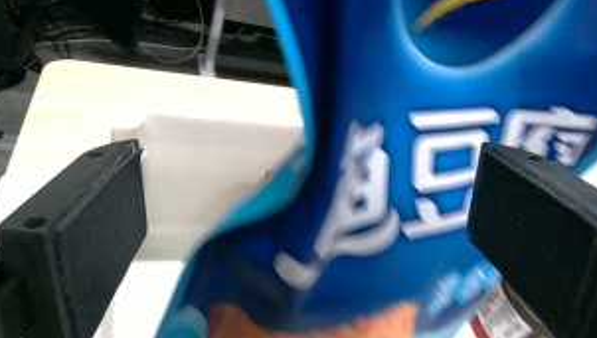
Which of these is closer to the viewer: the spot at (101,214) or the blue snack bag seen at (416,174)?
spot at (101,214)
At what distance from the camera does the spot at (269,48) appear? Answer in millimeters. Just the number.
2145
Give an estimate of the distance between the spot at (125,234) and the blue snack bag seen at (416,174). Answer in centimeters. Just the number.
8
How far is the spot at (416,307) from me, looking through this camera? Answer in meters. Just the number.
0.14
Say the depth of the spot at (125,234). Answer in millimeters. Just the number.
92
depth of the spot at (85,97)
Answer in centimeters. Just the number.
37
